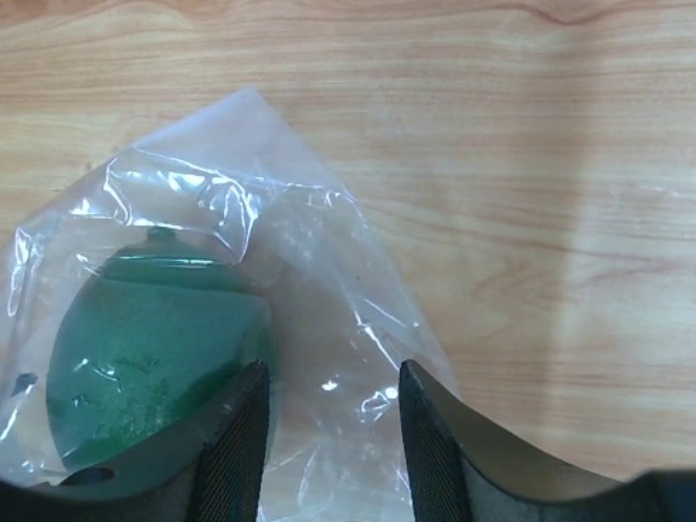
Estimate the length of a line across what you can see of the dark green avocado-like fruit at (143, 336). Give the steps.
Actual size: about 6.3 cm
Edges: (46, 390), (244, 281)
Size in the image = sqrt((244 - 46)^2 + (390 - 281)^2) = 226 px
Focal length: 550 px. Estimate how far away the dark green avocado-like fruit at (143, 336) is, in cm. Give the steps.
Depth = focal length * actual size / size in the image = 550 * 6.3 / 226 = 15.3 cm
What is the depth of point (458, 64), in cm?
14.7
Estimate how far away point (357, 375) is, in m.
0.179
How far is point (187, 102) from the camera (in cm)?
17.7
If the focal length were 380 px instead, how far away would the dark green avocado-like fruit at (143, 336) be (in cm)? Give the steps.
Depth = focal length * actual size / size in the image = 380 * 6.3 / 226 = 10.6 cm
